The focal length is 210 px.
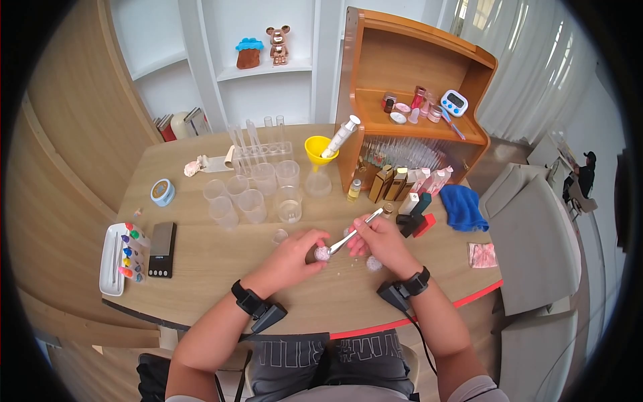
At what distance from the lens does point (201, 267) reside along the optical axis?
0.373 metres

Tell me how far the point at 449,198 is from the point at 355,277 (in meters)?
0.329

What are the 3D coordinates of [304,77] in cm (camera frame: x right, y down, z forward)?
(-9.3, -79.8, 117.3)

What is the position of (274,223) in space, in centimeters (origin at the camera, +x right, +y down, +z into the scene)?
(-9.7, 5.2, 44.3)

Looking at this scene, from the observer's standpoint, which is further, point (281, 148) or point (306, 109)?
point (306, 109)

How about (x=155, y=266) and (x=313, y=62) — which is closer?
(x=155, y=266)

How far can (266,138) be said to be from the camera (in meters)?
0.425

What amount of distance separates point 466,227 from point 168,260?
72.2 centimetres

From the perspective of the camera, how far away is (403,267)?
0.319 meters

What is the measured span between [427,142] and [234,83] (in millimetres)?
1306

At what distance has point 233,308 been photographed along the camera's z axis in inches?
11.03

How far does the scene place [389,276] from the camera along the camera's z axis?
389mm

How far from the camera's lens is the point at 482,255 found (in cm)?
40.1

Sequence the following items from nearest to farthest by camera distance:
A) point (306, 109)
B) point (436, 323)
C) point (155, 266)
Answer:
point (436, 323) → point (155, 266) → point (306, 109)

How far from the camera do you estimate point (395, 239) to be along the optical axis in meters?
0.329

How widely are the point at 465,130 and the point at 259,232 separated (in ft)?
1.815

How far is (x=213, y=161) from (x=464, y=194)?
718mm

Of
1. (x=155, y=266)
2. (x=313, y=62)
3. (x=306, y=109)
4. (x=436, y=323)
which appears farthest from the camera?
(x=306, y=109)

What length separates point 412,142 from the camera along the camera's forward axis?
1.754 feet

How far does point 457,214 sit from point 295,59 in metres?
1.222

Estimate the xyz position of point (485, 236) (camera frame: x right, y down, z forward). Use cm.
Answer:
(47.5, 10.4, 43.7)

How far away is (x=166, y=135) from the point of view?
120.2 cm
